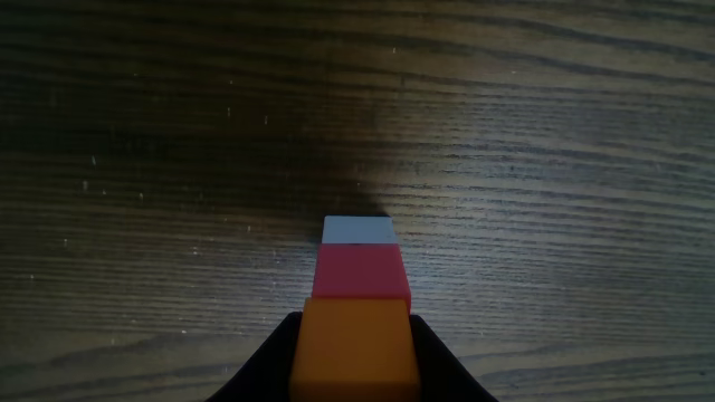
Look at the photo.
Could you tell me how far apart the pale grey cube @ column 360, row 230 and the orange cube @ column 356, row 356 really are? Answer in cm. Just the number.
5.8
What distance is the spot at pixel column 333, row 344 from the camera at? Answer in cm. Just the number.
8.1
Which one is less deep in the scene, the pale grey cube @ column 360, row 230 or the red cube @ column 362, row 271?
red cube
How do the spot at pixel column 24, row 135 and the orange cube @ column 356, row 356 compare, which is closer to the camera?
orange cube @ column 356, row 356
